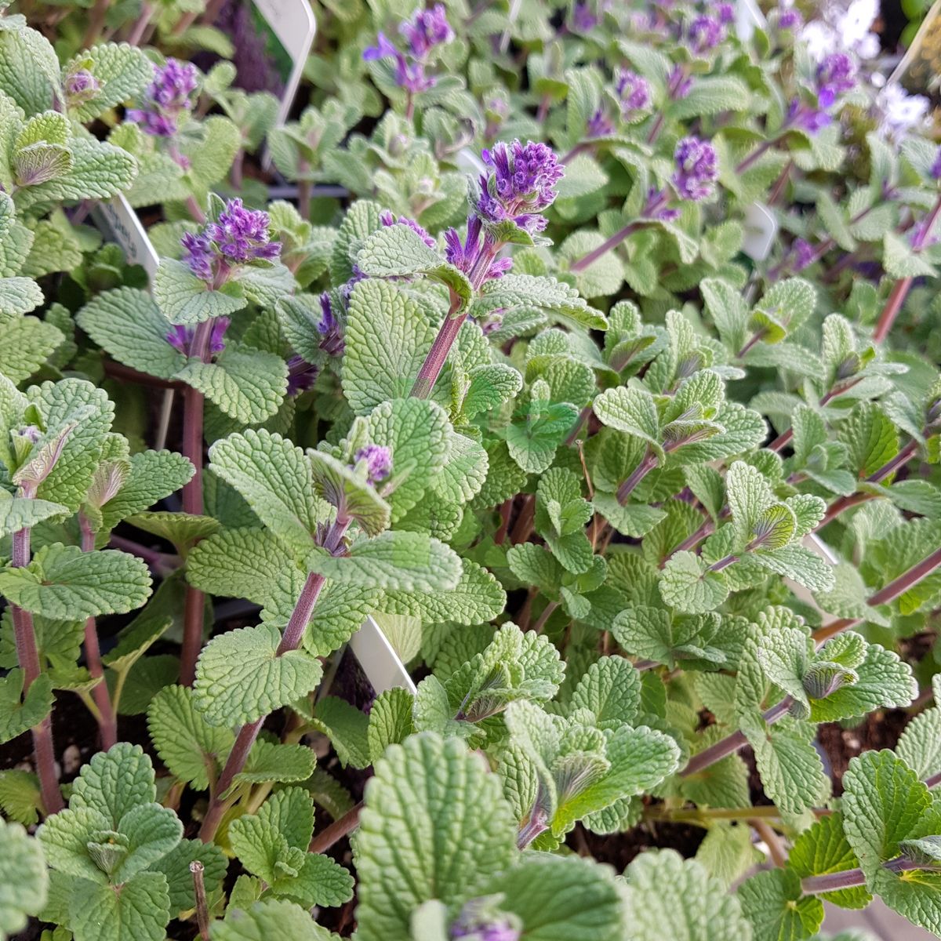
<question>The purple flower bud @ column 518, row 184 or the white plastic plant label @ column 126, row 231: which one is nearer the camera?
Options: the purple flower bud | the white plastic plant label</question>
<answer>the purple flower bud</answer>
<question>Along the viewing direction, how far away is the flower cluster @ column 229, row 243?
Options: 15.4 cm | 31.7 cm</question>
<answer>31.7 cm</answer>
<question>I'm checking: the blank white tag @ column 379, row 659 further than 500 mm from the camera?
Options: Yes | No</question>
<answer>No</answer>
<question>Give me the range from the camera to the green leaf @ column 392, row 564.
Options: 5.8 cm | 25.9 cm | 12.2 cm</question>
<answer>25.9 cm</answer>
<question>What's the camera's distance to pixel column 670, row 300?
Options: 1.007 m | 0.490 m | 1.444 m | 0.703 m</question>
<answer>0.490 m</answer>
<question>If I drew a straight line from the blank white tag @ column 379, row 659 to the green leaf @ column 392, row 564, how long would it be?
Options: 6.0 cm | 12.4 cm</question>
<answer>6.0 cm</answer>
